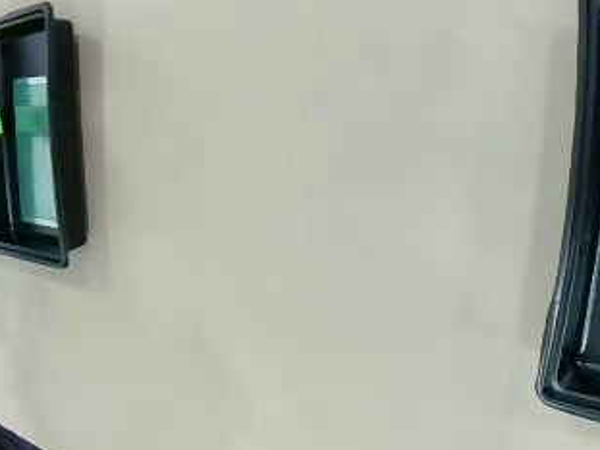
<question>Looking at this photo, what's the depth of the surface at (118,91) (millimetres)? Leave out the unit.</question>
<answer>466</answer>
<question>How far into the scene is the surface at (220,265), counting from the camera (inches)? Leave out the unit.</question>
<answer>17.1</answer>
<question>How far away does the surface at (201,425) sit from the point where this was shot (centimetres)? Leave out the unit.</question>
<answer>46.9</answer>
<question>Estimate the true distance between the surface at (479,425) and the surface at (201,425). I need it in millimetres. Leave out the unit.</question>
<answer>209</answer>
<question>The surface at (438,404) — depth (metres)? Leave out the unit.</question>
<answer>0.360</answer>
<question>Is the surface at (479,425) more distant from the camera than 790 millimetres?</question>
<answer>no</answer>
